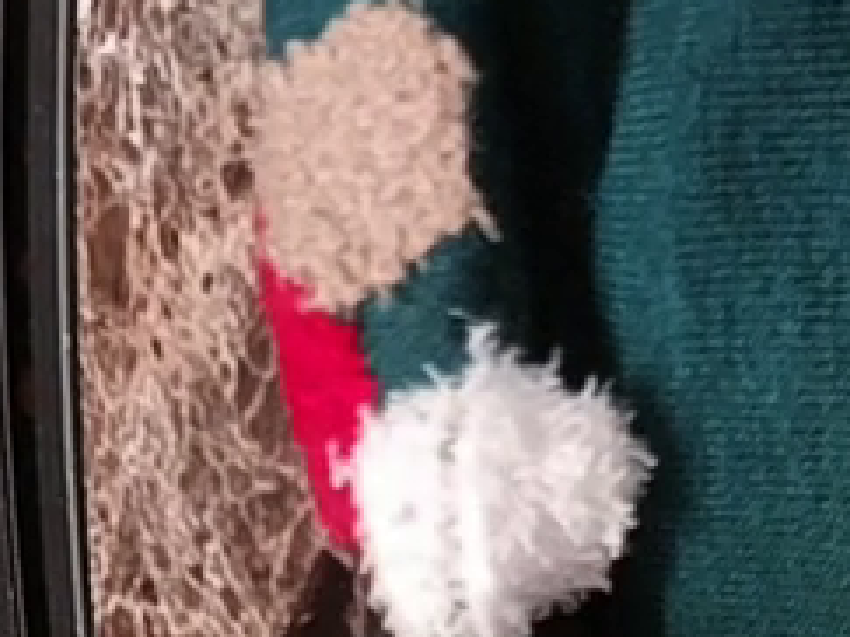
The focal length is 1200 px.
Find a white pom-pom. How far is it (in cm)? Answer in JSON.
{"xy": [498, 474], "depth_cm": 7.0}
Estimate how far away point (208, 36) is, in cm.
11.8
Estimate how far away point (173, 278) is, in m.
0.12
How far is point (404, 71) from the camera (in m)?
0.07
